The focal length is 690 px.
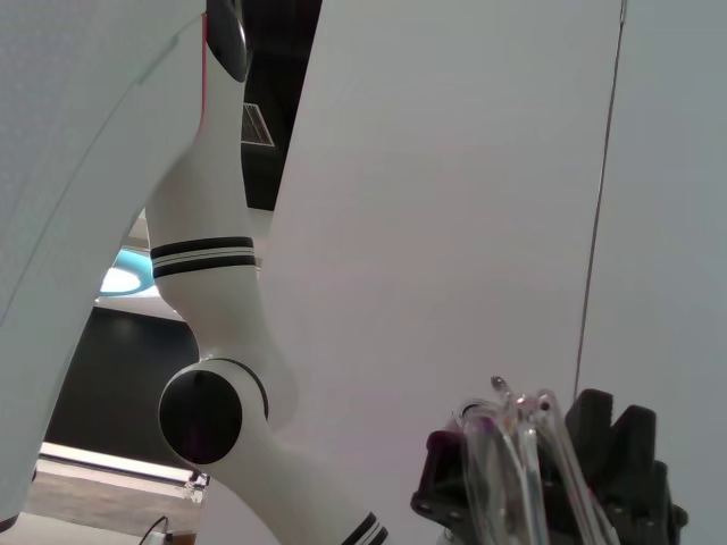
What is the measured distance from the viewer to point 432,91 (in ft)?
2.877

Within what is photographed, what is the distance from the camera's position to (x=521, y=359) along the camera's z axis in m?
0.745

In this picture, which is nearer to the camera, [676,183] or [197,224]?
[197,224]

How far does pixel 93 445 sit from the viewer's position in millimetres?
3647

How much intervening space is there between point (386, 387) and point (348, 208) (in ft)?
0.734

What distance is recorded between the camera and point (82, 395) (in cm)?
371.4

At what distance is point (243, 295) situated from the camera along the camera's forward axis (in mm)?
457

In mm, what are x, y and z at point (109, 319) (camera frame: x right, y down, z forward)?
(-1441, 246, 3817)

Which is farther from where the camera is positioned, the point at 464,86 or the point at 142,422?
the point at 142,422

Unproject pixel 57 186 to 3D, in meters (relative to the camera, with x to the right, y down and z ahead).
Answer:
(-0.118, -0.033, 0.262)

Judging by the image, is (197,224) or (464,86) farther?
(464,86)

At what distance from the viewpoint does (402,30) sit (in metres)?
0.913

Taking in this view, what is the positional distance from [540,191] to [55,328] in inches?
25.03

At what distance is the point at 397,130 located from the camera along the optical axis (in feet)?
2.834

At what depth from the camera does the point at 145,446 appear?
11.853ft

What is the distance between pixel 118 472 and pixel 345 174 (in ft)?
12.112

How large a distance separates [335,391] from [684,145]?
0.494 metres
